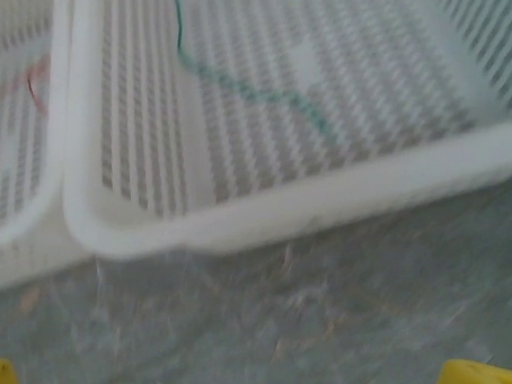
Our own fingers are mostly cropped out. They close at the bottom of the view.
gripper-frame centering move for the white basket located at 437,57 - right 14.4 centimetres; up 3.8 centimetres
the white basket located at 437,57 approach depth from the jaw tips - 24.6 centimetres
